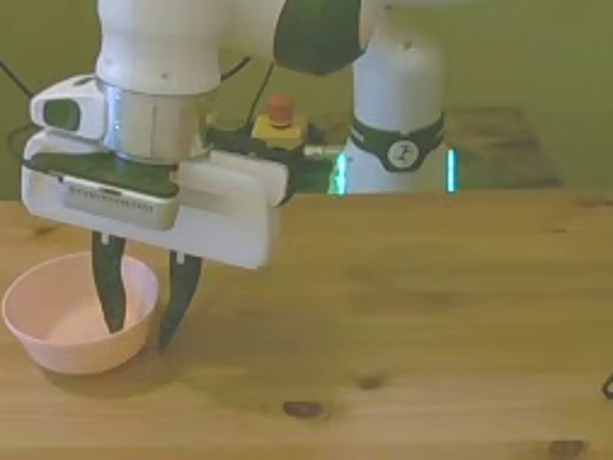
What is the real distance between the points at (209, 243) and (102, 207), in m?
0.086
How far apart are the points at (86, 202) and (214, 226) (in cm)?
10.2
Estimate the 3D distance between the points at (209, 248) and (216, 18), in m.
0.165
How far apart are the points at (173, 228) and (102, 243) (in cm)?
6.7
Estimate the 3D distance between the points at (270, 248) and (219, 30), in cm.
15.8
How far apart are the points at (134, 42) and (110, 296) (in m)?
0.218
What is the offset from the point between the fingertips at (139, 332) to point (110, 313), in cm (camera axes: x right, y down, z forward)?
-2.2, -1.6, -1.3
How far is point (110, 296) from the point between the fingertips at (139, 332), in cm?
4.2
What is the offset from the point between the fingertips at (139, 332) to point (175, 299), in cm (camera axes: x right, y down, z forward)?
3.3, -2.9, -3.9
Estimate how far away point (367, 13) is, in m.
0.675
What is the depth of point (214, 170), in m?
0.675
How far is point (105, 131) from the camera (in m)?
0.663
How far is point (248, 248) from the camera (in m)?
0.693
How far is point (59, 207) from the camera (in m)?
0.729
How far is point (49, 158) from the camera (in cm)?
71.3
